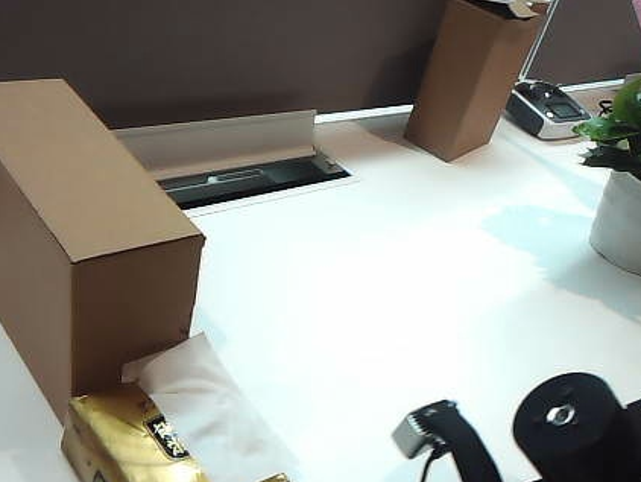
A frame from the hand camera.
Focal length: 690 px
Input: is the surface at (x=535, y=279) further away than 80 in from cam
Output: Nope.
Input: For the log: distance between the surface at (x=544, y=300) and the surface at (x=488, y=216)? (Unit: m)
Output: 0.192 m.
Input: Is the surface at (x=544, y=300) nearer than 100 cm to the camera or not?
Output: Yep.
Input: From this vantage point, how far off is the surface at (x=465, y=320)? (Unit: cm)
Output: 77.9 cm.
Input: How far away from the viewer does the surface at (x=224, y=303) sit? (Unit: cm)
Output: 70.1 cm.
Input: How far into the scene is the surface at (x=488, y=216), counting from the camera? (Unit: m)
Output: 1.008 m.
